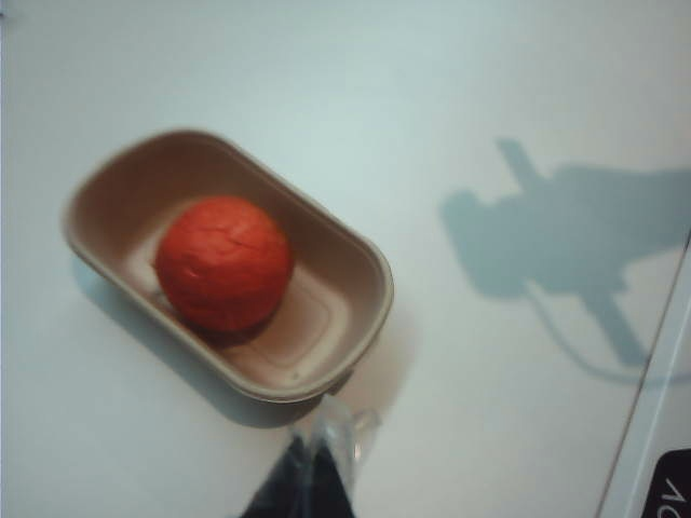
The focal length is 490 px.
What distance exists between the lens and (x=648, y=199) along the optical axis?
39.1cm

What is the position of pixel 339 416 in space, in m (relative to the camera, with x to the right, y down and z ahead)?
(-0.008, 0.088, 0.276)

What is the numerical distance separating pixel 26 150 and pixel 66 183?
0.043m

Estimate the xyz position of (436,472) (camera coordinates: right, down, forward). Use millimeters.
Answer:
(45, 117, 272)

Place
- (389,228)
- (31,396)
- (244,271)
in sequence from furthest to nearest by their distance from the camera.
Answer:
(389,228), (31,396), (244,271)

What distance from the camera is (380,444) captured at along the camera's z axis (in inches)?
10.85

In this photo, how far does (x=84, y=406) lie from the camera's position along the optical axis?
26.7 cm

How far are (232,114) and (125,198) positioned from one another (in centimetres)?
12.9

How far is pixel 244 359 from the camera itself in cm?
28.5

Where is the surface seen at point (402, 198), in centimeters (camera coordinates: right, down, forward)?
(3.5, -4.6, 36.3)

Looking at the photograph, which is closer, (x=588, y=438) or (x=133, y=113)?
(x=588, y=438)

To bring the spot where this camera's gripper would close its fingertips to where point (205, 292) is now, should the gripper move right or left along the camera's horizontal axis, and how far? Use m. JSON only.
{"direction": "left", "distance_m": 0.064}

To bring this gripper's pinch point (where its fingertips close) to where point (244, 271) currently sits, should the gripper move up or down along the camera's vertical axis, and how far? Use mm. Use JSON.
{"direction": "up", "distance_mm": 32}

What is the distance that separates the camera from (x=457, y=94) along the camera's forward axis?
0.427 meters

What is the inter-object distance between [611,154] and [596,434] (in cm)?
23.7

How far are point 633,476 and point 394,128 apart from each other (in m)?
0.287

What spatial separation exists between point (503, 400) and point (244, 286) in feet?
0.557

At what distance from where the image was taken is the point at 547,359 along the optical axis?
312mm

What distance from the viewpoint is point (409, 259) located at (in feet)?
1.106

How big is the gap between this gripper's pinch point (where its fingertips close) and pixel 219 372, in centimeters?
15.4

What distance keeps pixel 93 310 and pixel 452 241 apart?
23.7cm

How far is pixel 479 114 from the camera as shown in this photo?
417 mm

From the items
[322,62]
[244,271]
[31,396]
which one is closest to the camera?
[244,271]

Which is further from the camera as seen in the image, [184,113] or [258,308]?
[184,113]

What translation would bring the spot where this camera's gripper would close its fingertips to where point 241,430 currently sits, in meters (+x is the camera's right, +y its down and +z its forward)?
(-0.053, 0.055, 0.175)

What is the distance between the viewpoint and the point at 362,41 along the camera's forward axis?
447 mm

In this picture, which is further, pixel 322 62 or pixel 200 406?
pixel 322 62
